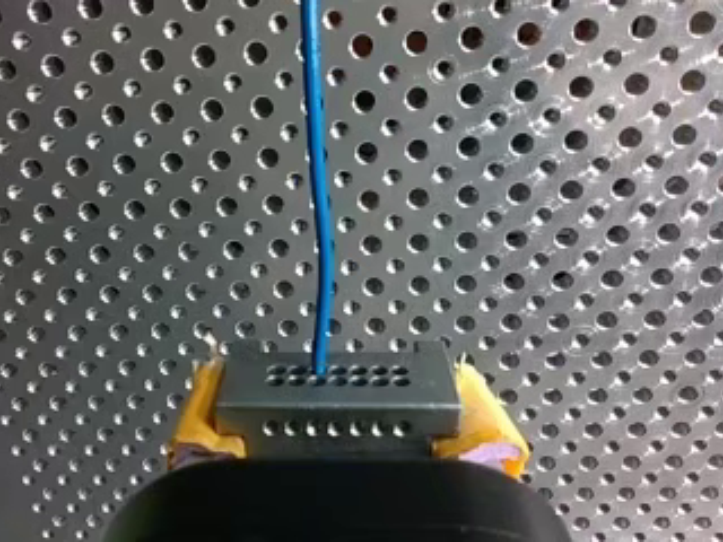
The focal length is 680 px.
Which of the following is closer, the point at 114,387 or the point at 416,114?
the point at 416,114

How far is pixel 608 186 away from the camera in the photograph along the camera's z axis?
0.28m

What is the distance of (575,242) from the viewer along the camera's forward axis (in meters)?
0.29

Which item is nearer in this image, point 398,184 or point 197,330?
point 398,184

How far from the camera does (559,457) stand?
0.34 m

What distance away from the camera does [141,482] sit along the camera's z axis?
35.7 cm

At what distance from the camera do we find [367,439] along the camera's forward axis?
0.12m

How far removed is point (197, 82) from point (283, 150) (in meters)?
0.04

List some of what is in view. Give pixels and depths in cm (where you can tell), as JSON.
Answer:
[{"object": "grey connector", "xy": [340, 391], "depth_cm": 11.6}, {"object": "blue cable", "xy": [317, 170]}]

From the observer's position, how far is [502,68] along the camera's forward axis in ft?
0.86

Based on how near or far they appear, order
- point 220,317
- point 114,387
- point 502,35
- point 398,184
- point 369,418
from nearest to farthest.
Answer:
point 369,418 < point 502,35 < point 398,184 < point 220,317 < point 114,387

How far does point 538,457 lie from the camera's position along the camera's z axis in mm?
338

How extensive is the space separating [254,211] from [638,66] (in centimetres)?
15.7

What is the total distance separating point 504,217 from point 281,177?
3.69 inches

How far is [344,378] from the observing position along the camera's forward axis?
4.69 inches

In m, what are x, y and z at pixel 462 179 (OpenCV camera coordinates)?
(0.040, -0.037, 0.278)

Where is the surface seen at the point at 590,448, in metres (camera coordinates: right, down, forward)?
(0.111, 0.086, 0.335)
